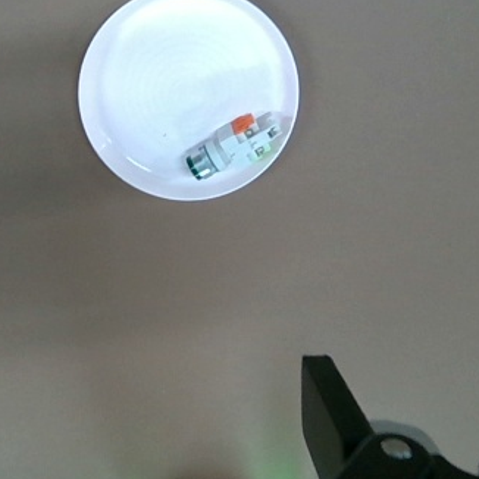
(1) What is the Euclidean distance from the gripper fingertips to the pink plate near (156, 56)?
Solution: 32.9 centimeters.
